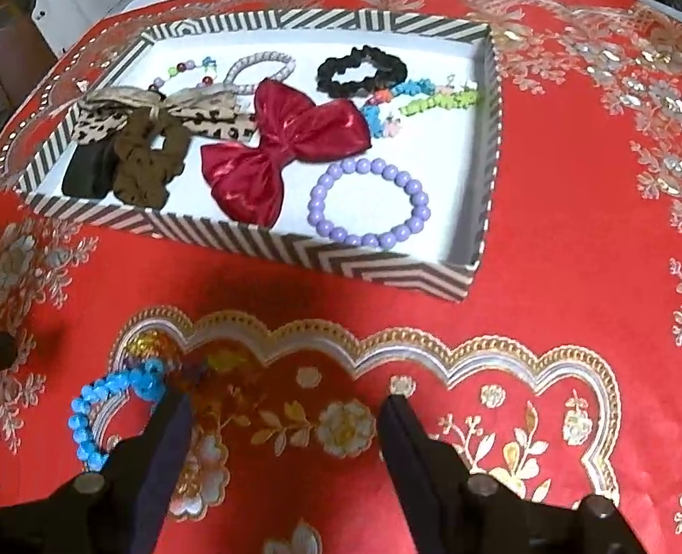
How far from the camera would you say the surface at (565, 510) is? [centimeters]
7.3

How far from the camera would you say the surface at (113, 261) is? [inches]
9.7

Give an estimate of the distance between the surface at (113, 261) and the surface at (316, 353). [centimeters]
15.1

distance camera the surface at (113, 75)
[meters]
0.323

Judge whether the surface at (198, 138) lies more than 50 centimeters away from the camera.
no

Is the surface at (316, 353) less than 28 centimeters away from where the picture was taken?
yes

